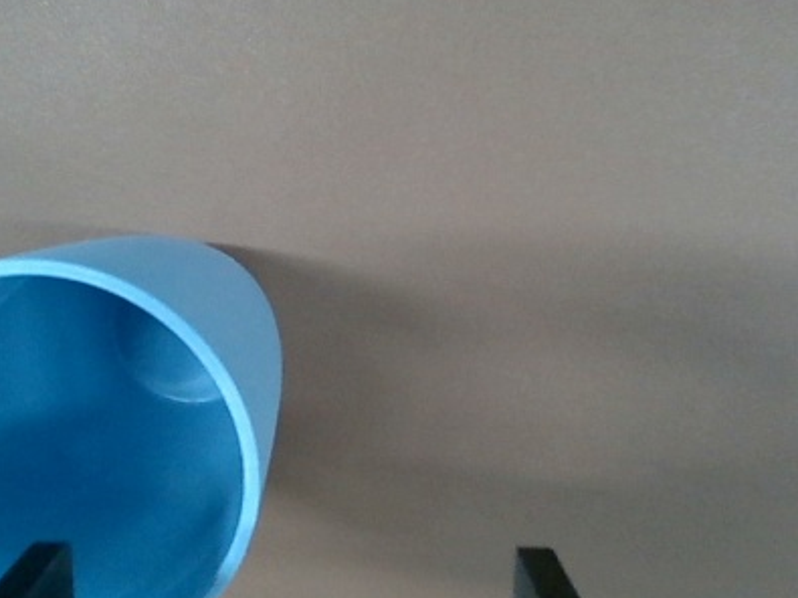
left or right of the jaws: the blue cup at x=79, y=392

left

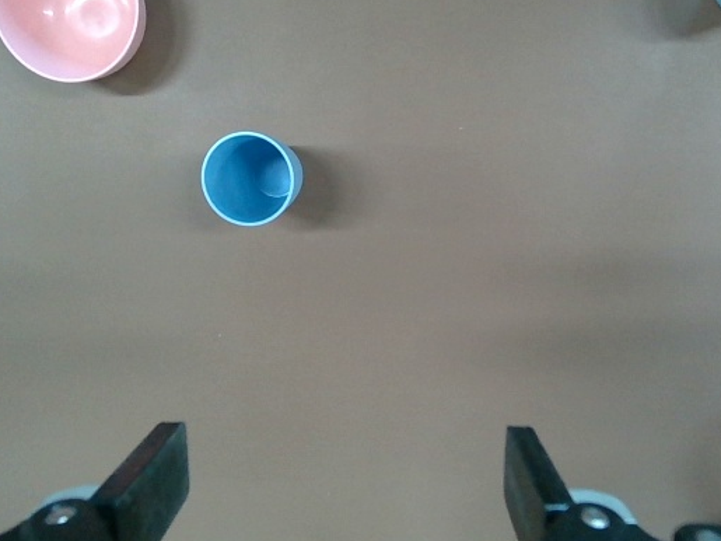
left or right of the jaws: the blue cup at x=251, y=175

left

